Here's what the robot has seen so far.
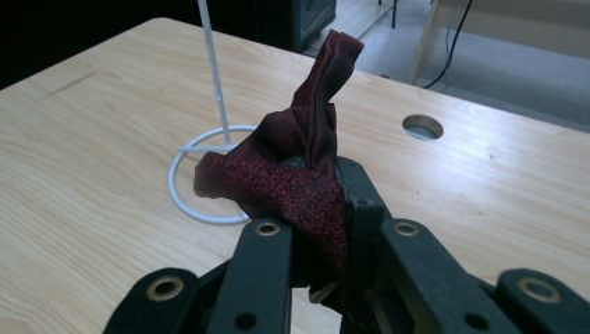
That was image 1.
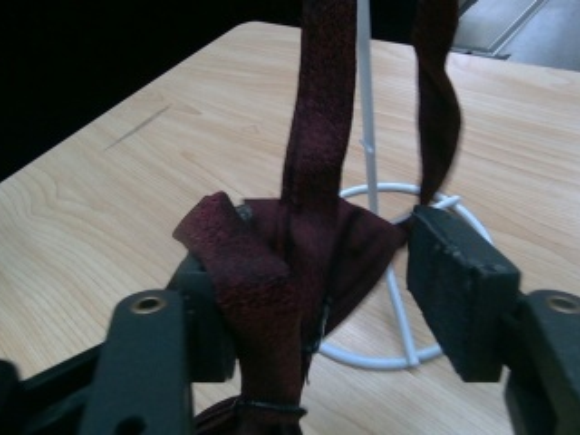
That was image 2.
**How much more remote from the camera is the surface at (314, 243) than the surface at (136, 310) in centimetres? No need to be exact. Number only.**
2

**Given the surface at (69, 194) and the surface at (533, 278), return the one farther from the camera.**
surface at (69, 194)

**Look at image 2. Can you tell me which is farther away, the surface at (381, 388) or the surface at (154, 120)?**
surface at (154, 120)

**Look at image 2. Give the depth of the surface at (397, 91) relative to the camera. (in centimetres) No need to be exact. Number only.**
37

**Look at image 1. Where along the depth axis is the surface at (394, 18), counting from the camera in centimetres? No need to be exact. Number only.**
210

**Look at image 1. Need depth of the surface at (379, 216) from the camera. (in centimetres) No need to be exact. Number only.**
8

